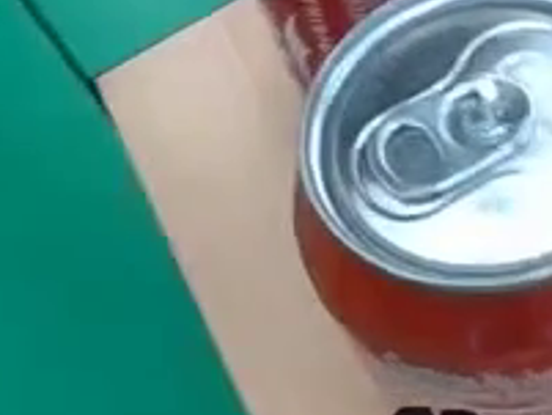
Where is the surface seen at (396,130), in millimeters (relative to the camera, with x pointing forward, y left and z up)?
(136, -19, 11)

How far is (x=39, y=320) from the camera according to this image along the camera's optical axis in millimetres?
340

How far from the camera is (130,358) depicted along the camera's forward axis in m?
0.32

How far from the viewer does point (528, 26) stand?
0.456ft

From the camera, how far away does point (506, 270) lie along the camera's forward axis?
0.408 feet

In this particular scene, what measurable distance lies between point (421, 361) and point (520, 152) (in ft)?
0.12

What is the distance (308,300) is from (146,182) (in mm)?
74

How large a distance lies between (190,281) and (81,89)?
15.2cm

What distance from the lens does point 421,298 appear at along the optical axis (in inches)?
5.11

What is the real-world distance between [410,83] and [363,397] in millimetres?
122

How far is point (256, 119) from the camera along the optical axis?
30.0 cm

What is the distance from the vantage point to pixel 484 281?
125 mm

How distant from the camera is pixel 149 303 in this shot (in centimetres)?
33.1

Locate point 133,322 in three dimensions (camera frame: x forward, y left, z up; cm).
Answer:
(32.9, 5.1, -4.3)

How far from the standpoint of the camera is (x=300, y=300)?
0.26m

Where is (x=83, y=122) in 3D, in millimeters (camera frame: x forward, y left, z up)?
(386, 79, 35)
